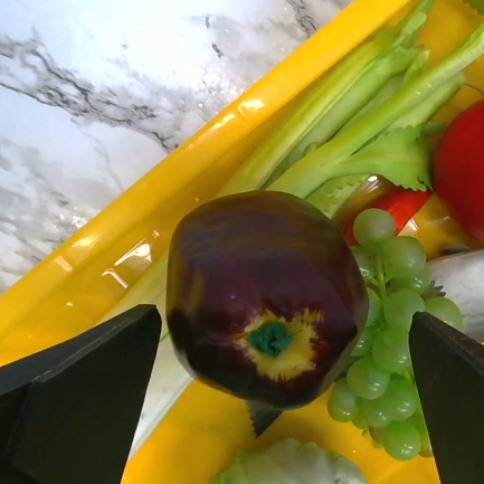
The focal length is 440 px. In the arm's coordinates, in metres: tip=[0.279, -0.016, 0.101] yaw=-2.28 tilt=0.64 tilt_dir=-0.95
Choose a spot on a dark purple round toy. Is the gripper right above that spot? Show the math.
Dark purple round toy: pixel (257, 295)
Where the gripper would land: (280, 323)
Gap right in the image ≈ -0.009 m
Gap up in the image ≈ 0.018 m
Image right, in the arm's axes = (cos(yaw), sin(yaw)) = (cos(-2.28), sin(-2.28)) = (-0.651, -0.759)
Image up, in the arm's axes = (-sin(yaw), cos(yaw)) = (0.759, -0.651)
Move = gap right × image right + gap up × image up = -0.009 × (-0.651, -0.759) + 0.018 × (0.759, -0.651) = (0.020, -0.005) m
Goal = tip + move = (0.279, -0.016) + (0.020, -0.005) = (0.299, -0.021) m
Distance to move = √(0.020² + (-0.005)²) = 0.021 m
Lined up (within 0.02 m)? 0.021 ≥ 0.02, so no
